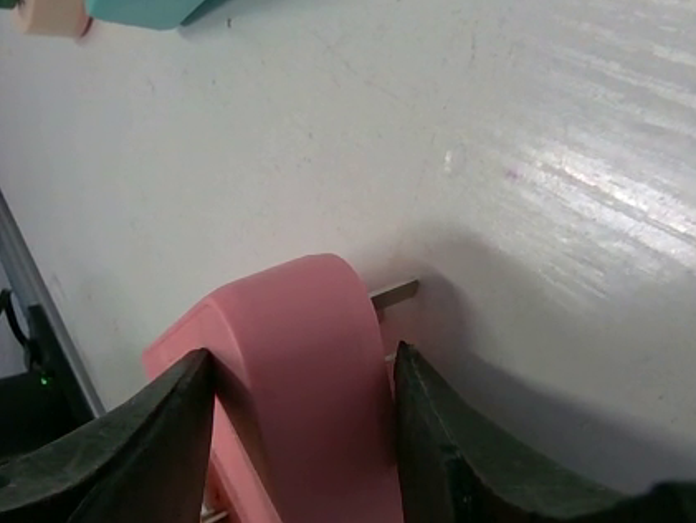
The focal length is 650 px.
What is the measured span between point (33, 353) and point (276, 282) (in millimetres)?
487

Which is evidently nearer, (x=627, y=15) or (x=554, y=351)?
(x=627, y=15)

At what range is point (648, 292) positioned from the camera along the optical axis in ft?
0.351

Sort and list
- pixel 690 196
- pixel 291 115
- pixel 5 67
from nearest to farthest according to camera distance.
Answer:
pixel 690 196 < pixel 291 115 < pixel 5 67

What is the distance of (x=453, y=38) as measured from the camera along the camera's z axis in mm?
133

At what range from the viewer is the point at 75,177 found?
1.316ft

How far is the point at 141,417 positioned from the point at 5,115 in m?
0.571

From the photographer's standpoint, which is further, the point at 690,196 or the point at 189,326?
the point at 189,326

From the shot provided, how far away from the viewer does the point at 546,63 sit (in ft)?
0.382

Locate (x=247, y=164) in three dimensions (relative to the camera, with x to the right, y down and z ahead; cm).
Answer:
(-3.3, -3.2, 21.3)

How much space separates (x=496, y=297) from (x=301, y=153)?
3.06 inches

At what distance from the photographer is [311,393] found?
0.417ft

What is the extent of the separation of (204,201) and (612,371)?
0.171m

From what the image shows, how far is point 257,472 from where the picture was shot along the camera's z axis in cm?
13.5

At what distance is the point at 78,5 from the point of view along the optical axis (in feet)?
1.010

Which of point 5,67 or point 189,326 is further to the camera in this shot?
point 5,67

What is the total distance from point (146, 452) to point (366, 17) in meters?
0.111

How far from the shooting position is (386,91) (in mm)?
153

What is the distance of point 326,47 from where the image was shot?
0.168 metres

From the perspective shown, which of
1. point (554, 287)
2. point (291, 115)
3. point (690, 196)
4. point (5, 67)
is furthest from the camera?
point (5, 67)

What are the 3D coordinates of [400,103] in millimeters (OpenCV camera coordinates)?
(12, -36, 149)

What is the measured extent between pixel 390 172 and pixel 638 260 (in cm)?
6.4

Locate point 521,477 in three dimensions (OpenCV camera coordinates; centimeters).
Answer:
(2.0, 2.5, 7.6)
